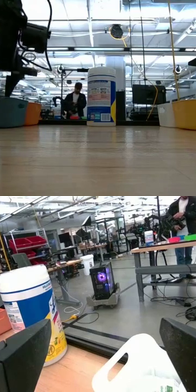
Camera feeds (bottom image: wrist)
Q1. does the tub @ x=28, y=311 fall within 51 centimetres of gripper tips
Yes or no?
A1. yes

